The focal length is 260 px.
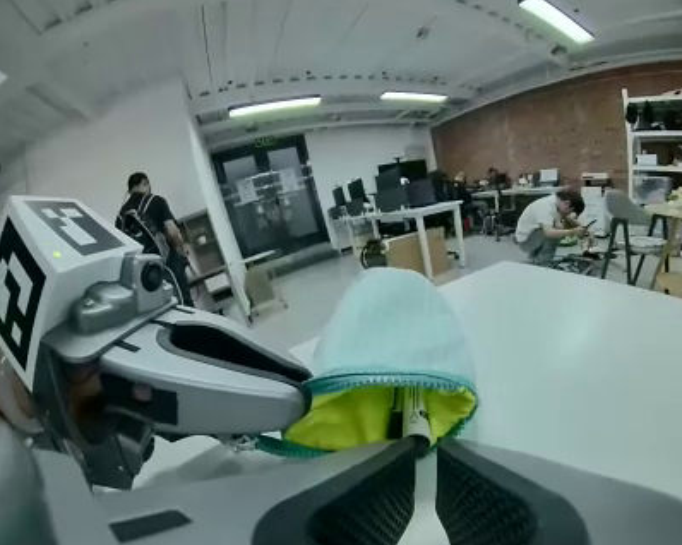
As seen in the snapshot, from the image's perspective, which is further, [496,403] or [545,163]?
[545,163]

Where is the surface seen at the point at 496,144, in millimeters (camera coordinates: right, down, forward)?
(2812, -2630, 4276)

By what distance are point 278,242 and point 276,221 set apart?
0.415 m

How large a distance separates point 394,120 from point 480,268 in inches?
164.18

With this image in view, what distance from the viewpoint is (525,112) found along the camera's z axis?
3.502 m

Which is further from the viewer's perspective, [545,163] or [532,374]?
[545,163]

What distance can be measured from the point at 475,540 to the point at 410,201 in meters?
2.795

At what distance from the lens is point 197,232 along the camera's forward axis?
2.669m

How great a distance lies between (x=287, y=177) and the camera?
17.959 feet

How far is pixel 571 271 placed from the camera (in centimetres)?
161.2

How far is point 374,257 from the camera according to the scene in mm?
3112

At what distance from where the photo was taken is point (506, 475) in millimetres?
44

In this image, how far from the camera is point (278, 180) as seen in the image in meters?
5.442

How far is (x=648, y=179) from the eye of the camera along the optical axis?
161.1 centimetres

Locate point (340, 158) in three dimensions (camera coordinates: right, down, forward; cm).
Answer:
(-9.7, -241.9, 555.7)

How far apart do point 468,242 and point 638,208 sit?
9.185ft

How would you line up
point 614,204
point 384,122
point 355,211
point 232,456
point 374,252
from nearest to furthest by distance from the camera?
point 232,456
point 614,204
point 374,252
point 355,211
point 384,122

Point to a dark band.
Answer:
(394, 424)
